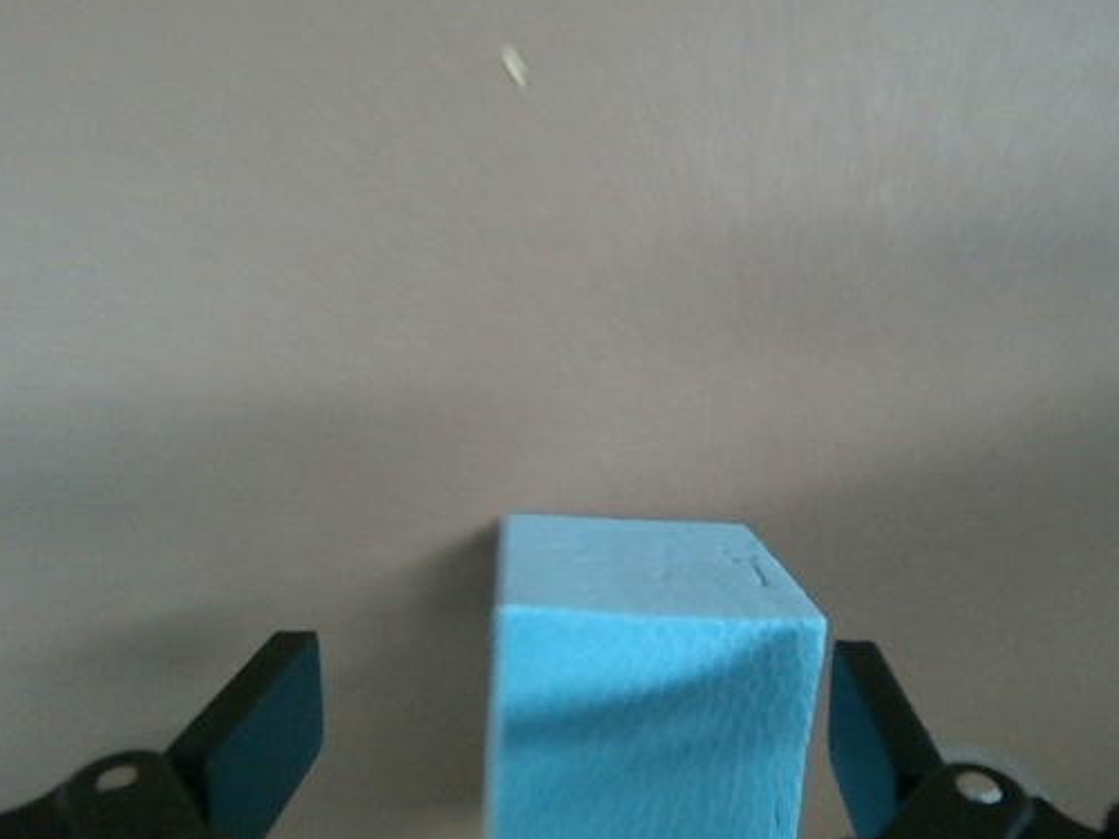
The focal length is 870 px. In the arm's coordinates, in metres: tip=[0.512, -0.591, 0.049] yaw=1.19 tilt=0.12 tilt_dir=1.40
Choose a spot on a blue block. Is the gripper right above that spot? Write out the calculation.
Blue block: pixel (656, 643)
Going straight down, the gripper lands at: (577, 690)
Offset right in the picture ≈ 0.014 m
Offset up in the picture ≈ 0.013 m
Picture right, in the arm's axes = (cos(yaw), sin(yaw)) = (cos(1.19), sin(1.19)) = (0.372, 0.928)
Picture up, in the arm's axes = (-sin(yaw), cos(yaw)) = (-0.928, 0.372)
Move = offset right × picture right + offset up × picture up = 0.014 × (0.372, 0.928) + 0.013 × (-0.928, 0.372) = (-0.007, 0.018) m
Goal = tip + move = (0.512, -0.591) + (-0.007, 0.018) = (0.505, -0.573) m
Distance to move = √((-0.007)² + 0.018²) = 0.019 m
Lined up (within 0.02 m)? 0.019 < 0.02, so yes
